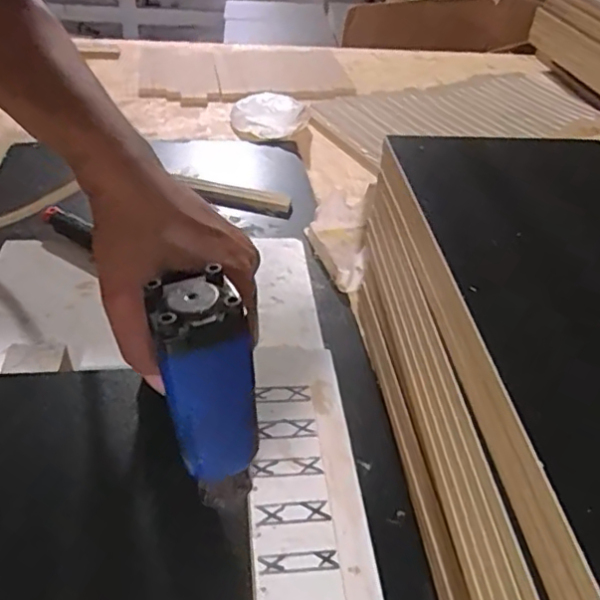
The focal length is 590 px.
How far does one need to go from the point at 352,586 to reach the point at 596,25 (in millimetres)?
1012

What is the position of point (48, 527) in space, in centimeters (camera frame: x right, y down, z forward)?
(-14.9, 13.5, 35.1)

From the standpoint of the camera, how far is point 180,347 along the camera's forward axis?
0.242 metres

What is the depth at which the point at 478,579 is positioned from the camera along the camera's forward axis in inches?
11.74

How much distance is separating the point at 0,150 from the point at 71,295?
1.082 ft

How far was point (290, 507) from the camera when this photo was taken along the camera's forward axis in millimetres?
363

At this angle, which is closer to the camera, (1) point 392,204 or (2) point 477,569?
(2) point 477,569

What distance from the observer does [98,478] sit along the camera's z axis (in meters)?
0.375

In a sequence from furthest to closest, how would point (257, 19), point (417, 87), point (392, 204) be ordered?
point (257, 19), point (417, 87), point (392, 204)

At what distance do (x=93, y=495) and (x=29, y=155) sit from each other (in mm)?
519

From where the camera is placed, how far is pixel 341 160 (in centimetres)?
80.2

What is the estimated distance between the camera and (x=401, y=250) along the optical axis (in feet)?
1.371

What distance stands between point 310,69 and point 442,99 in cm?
23.9

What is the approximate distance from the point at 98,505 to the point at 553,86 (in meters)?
1.073

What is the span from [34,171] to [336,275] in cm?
41.1

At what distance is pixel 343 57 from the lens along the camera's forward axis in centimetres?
107.6

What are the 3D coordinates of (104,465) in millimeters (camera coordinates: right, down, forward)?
(-126, 106, 380)

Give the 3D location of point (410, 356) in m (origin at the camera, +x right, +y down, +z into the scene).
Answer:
(0.077, 0.040, 0.410)

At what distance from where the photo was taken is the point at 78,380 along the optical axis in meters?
0.421

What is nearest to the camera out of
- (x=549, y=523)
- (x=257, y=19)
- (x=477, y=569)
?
(x=549, y=523)

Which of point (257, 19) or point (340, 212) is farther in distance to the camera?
point (257, 19)

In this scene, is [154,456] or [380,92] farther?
[380,92]

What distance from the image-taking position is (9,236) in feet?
1.949
